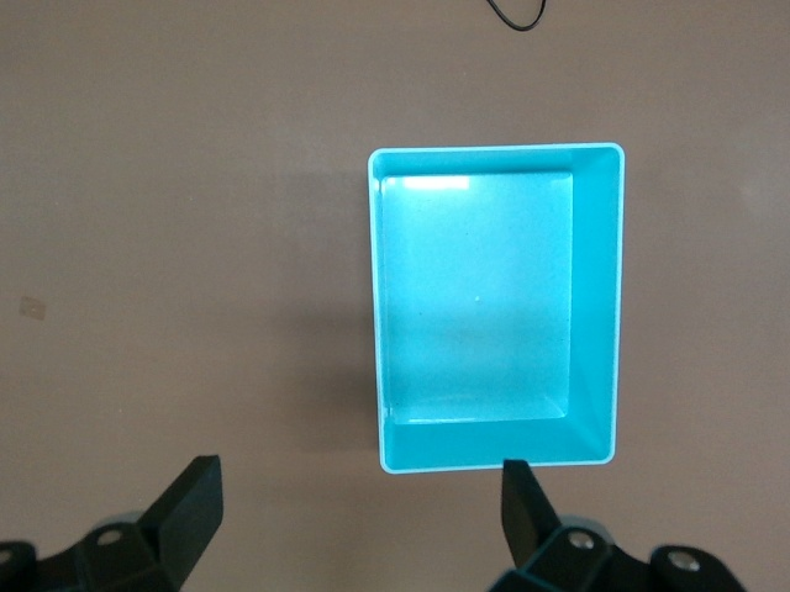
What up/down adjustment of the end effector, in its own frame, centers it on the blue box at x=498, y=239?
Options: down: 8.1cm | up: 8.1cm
up: 8.1cm

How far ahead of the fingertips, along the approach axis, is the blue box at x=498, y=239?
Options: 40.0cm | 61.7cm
40.0cm

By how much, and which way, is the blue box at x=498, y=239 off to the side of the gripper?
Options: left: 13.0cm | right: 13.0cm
right: 13.0cm

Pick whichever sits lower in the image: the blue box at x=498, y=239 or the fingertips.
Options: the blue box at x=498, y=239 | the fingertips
the fingertips

